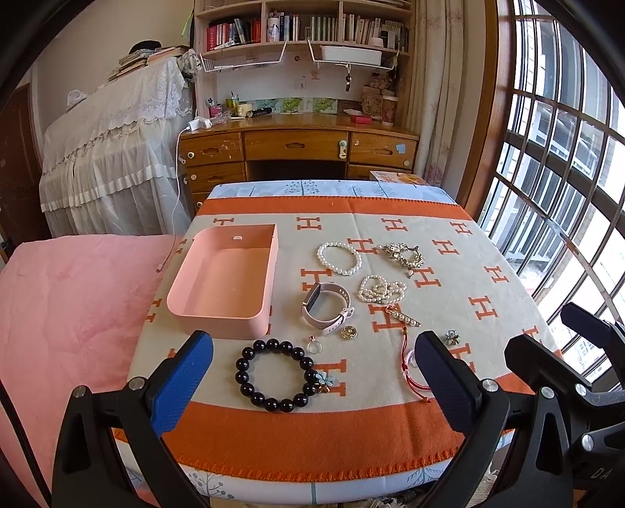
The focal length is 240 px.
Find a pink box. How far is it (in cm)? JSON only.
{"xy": [220, 293], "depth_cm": 32.7}
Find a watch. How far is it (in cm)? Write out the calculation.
Location: (326, 327)
Edge pixels: (310, 289), (343, 322)
Apparent size = √((343 − 310)² + (322 − 289)²) = 47 px
True size ≈ 5.9 cm
Distance = focal length × true size / apparent size = 240 × 5.9 / 47 = 30.1 cm
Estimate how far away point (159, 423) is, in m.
0.054
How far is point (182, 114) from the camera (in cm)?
100.4
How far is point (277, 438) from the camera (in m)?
0.191
